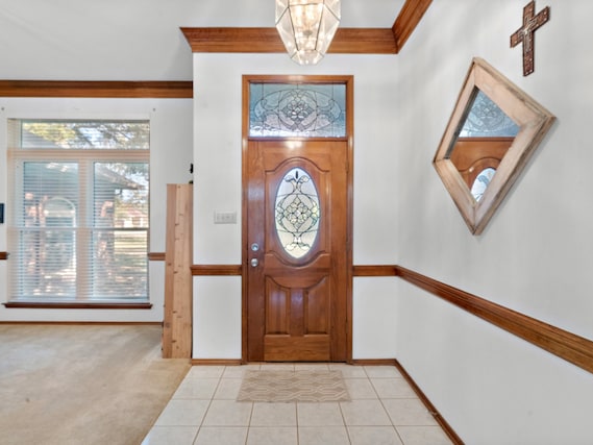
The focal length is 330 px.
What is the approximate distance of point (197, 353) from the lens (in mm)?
3004

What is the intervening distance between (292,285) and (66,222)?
3.08 m

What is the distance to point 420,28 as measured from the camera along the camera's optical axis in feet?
8.22

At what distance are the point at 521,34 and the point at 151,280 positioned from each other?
13.5 feet

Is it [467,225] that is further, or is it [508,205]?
[467,225]

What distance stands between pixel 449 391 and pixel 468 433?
0.78 ft

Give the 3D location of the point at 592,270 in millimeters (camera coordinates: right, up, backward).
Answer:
(968, -157, -1095)

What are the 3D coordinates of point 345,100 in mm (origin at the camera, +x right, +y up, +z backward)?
(451, 1128, -3064)

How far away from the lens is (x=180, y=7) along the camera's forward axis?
2.60 meters

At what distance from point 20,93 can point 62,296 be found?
2545mm

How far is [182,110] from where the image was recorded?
405 cm

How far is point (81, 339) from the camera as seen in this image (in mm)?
3596

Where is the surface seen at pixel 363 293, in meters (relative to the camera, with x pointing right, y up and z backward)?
(0.61, -0.65, -3.05)

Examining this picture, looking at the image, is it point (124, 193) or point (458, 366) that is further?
point (124, 193)

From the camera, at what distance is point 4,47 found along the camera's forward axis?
10.5 ft

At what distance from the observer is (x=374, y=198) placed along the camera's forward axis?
120 inches

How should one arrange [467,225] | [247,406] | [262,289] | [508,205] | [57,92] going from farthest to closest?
[57,92] → [262,289] → [247,406] → [467,225] → [508,205]

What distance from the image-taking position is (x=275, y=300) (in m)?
3.06

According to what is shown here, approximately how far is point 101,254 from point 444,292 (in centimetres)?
392

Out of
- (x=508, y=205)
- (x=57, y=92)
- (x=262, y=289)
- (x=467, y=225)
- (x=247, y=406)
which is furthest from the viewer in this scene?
(x=57, y=92)

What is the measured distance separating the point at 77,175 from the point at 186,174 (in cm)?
135

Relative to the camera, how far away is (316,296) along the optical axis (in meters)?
3.06

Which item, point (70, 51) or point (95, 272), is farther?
point (95, 272)
